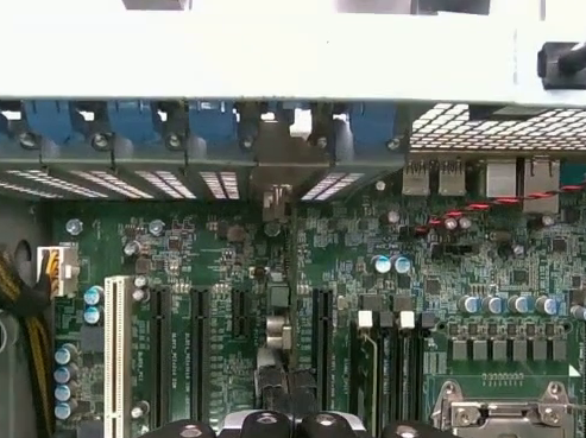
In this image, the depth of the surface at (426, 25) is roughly 4 inches.
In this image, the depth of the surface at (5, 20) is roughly 3 inches.
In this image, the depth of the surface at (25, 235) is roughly 8 inches.
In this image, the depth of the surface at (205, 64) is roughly 4 inches.
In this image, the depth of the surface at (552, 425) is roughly 9 inches.
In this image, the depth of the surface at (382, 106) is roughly 5 inches.
